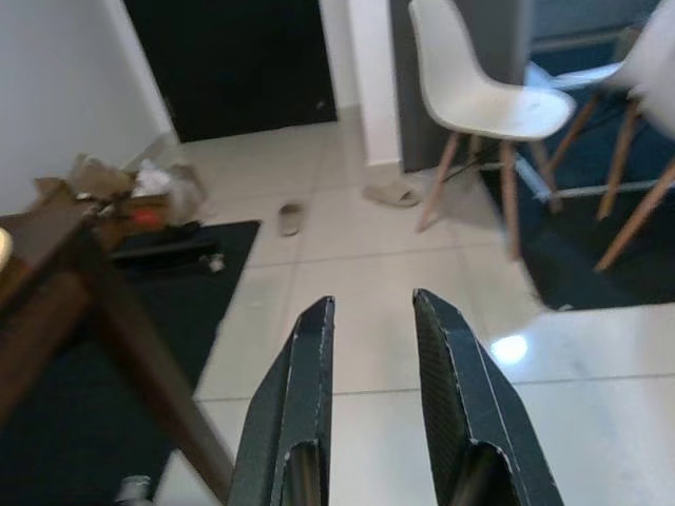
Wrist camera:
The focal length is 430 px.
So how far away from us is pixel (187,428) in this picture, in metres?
0.539 m
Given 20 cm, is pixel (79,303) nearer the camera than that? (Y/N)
N
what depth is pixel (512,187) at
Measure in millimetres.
1135 mm
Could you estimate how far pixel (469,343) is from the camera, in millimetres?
82 mm
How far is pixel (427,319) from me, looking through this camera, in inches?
3.7 in
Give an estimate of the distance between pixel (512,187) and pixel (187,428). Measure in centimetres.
96.6 cm
